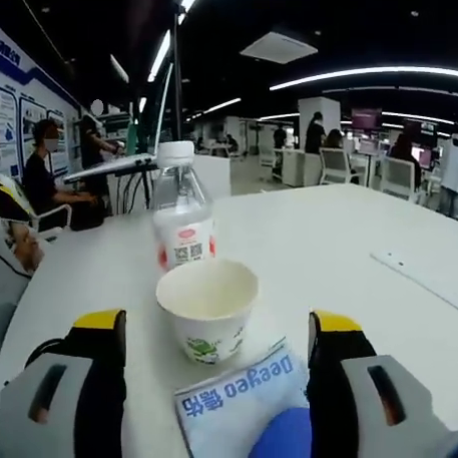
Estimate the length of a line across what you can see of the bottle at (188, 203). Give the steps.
True size ≈ 4.9 cm
Opposite edges: (153, 207), (210, 201)
Size in the image = sqrt((210 - 153)^2 + (207 - 201)^2) = 57 px
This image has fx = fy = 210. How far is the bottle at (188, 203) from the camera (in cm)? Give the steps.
Depth = focal length * true size / size in the image = 210 * 4.9 / 57 = 18.1 cm
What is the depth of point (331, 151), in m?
2.28
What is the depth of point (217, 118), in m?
5.21
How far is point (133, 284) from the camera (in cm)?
27.0
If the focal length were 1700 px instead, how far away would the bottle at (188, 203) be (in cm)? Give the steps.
Depth = focal length * true size / size in the image = 1700 * 4.9 / 57 = 146.1 cm
